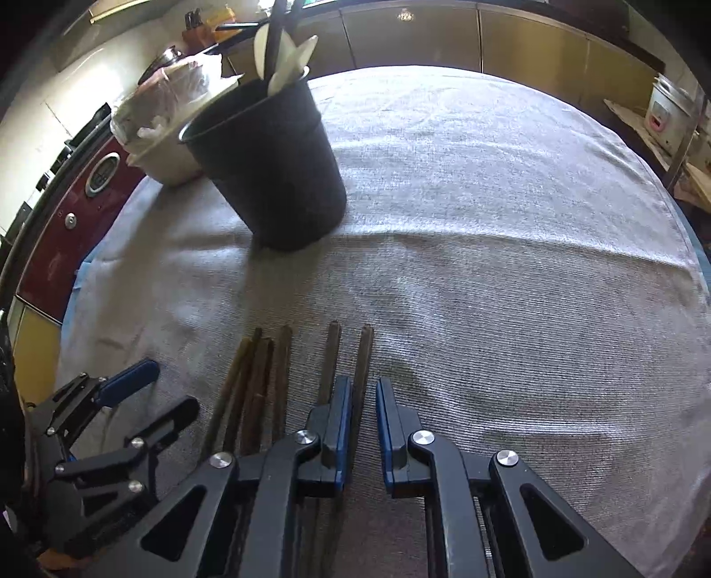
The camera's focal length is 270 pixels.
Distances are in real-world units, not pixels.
Between the point at (403,137) and the point at (176,154), what's the distance? 25.2 cm
Distance of the point at (274,230) relative to the point at (135,339)? 17.1 cm
Find which of the point at (135,339) and the point at (274,230) lies farther from the camera. the point at (135,339)
Range to the point at (406,112)? 23.1 cm
